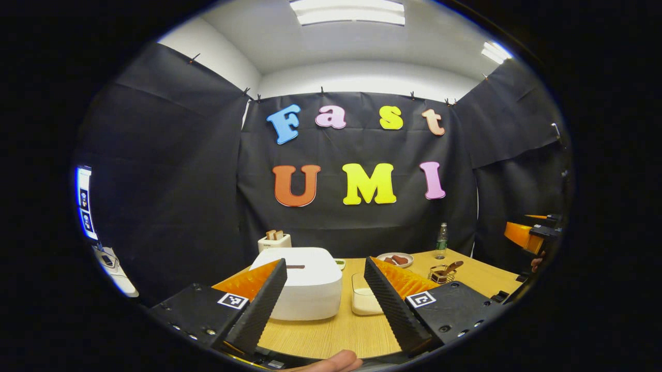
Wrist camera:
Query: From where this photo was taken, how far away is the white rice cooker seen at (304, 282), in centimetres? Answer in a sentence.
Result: The range from the camera to the white rice cooker seen at (304, 282) is 29.1 cm.
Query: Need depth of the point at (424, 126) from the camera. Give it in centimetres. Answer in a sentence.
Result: From where the picture was taken, the point at (424, 126) is about 105.4 cm away.
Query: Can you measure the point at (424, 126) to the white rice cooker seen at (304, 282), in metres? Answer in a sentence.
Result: The distance separating the point at (424, 126) and the white rice cooker seen at (304, 282) is roughly 1.348 m.
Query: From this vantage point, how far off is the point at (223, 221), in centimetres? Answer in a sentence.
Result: The point at (223, 221) has a depth from the camera of 84.3 cm.
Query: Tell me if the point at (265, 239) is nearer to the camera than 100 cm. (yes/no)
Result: yes
